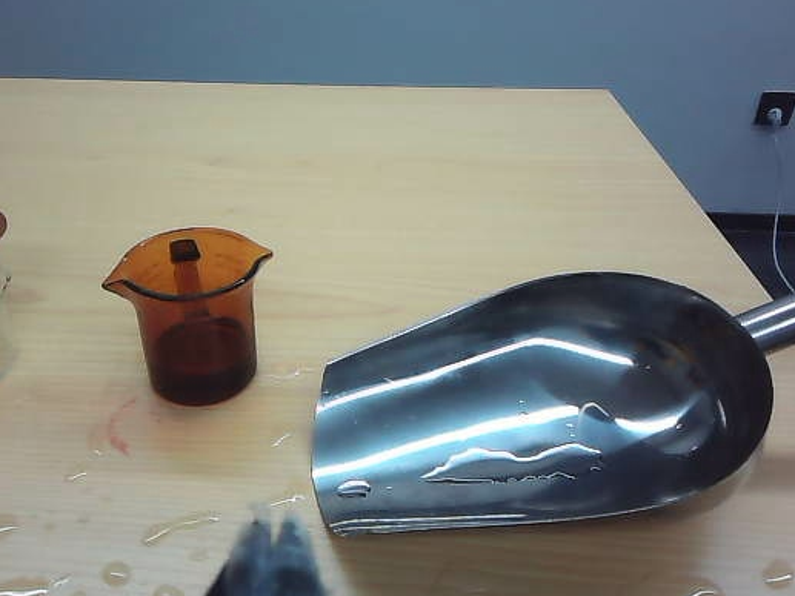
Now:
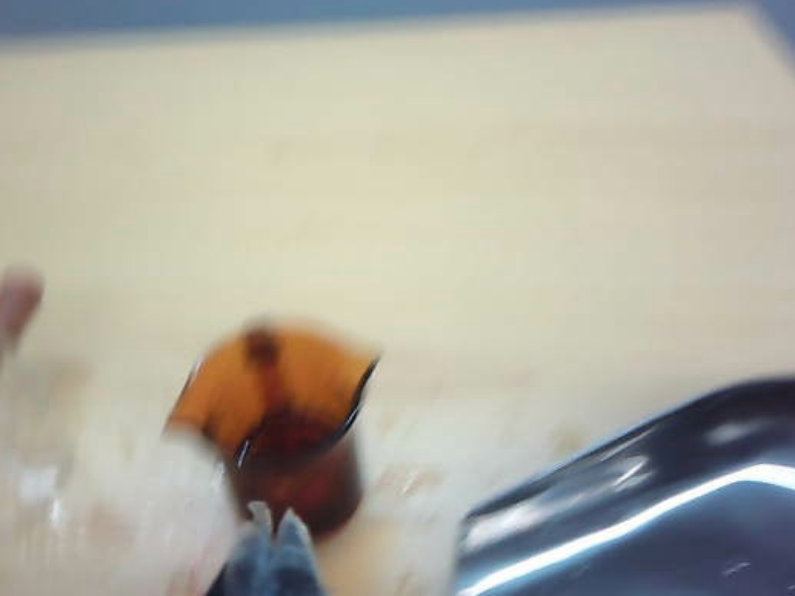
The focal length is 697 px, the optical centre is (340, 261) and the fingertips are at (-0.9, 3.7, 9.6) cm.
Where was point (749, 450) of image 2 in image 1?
[538, 325]
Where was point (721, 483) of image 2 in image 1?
[516, 346]
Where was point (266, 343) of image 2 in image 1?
[190, 246]
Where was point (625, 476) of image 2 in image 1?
[446, 340]
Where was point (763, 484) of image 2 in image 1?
[546, 347]
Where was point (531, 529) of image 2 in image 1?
[375, 373]
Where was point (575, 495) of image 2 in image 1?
[409, 352]
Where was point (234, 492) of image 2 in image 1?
[153, 362]
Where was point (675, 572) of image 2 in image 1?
[476, 401]
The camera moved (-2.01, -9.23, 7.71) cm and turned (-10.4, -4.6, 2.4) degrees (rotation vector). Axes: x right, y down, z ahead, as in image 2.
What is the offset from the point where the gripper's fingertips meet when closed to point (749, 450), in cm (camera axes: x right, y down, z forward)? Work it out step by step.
In image 1: (538, 325)
Lens distortion: small
With the camera's turn undone = (538, 325) rotated by (10.4, 4.6, -2.4) degrees = (600, 188)
Disparity in y = 188 − 450 = -262 px
Pixels from centre = 188 − 261 = -73 px
Depth = (focal length × move down − pixels from centre × move ahead) / disparity = (697 × (-9.23) − (-73) × 7.71) / (-262) = (-6433.31 − (-562.83)) / (-262) = -5870.48 / (-262) = 22.4 cm
Right of the camera ≈ 13.0 cm
Down from the camera ≈ 6.0 cm
From the fingertips = (right, down, depth) − fingertips = (13.0, 6.0, 22.4) − (-0.9, 3.7, 9.6) = (13.9, 2.3, 12.8) cm
Would closing now pinch that exact spot? no
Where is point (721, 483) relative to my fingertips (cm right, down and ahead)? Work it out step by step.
In image 1: (516, 346)
Lens distortion: small
With the camera's turn undone = (516, 346) rotated by (10.4, 4.6, -2.4) degrees = (577, 211)
Disparity in y = 211 − 483 = -272 px
Pixels from centre = 211 − 261 = -50 px
Depth = (focal length × move down − pixels from centre × move ahead) / disparity = (697 × (-9.23) − (-50) × 7.71) / (-272) = (-6433.31 − (-385.5)) / (-272) = -6047.81 / (-272) = 22.2 cm
Right of the camera ≈ 12.0 cm
Down from the camera ≈ 7.0 cm
From the fingertips = (right, down, depth) − fingertips = (12.0, 7.0, 22.2) − (-0.9, 3.7, 9.6) = (12.9, 3.3, 12.6) cm
Would closing now pinch that exact spot? no
